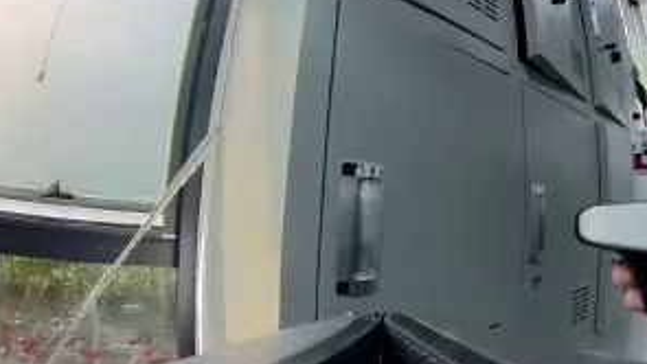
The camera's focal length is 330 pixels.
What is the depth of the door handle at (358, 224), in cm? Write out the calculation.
True size ≈ 11.0 cm
Edge pixels: (356, 295), (361, 164)
Size in pixels = √((361 - 356)² + (295 - 164)²) = 131 px
Distance = focal length × true size / size in pixels = 330 × 11.0 / 131 = 27.7 cm
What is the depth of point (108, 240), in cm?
69.2
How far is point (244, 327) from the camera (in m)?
0.275
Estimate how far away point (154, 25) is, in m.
0.815
